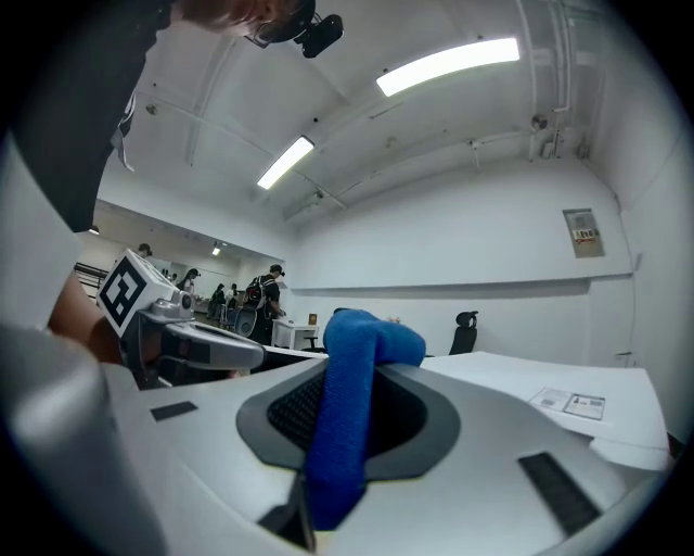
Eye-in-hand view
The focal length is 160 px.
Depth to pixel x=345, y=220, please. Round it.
3.0 meters.

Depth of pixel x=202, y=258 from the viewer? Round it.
4.0 meters.

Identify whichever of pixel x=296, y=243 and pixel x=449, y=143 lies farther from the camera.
Pixel x=296, y=243.

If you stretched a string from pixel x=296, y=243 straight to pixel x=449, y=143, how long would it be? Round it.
3.7 meters.

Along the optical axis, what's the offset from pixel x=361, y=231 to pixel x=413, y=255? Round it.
-0.6 meters.

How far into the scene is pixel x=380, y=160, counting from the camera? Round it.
2.1 meters.

